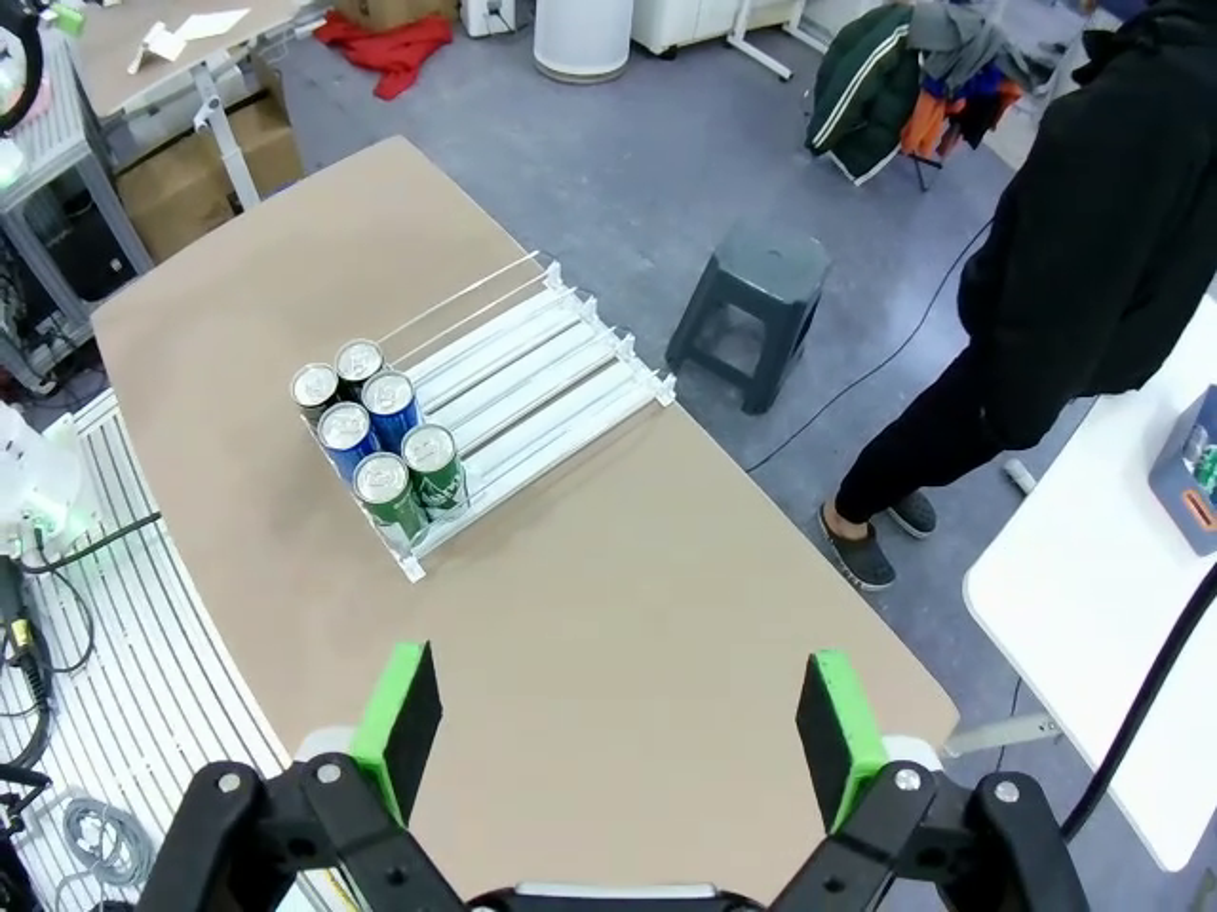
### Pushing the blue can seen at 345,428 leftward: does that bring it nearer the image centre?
no

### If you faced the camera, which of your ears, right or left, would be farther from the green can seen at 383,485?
left

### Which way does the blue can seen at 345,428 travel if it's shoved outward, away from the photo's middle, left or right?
left

